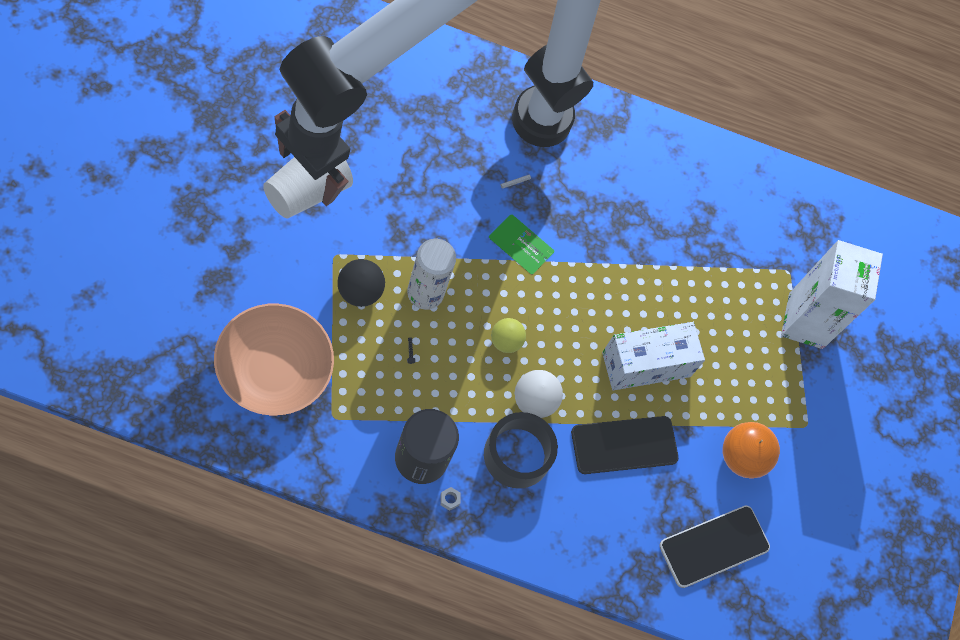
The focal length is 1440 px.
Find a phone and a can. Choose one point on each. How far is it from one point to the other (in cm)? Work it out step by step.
Phone: at (714, 546), depth ≈ 197.7 cm
Can: at (426, 446), depth ≈ 186.0 cm
Offset in the image plane ≈ 41.8 cm
Depth offset = 197.7 - 186.0 = 11.7 cm
Distance = √(offset in the image plane² + depth offset²) = √(41.8² + 11.7²) = 43.4 cm
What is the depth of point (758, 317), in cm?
212.5
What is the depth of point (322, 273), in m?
2.045
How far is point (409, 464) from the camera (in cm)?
189.1
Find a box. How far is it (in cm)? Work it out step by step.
Location: (832, 294)
Opposite edges: (807, 273), (856, 317)
Apparent span = √((856 - 807)² + (317 - 273)²) = 66 px
Physical span ≈ 9.7 cm
Depth = focal length · physical span / apparent span = 1440 · 9.7 / 66 = 211.6 cm
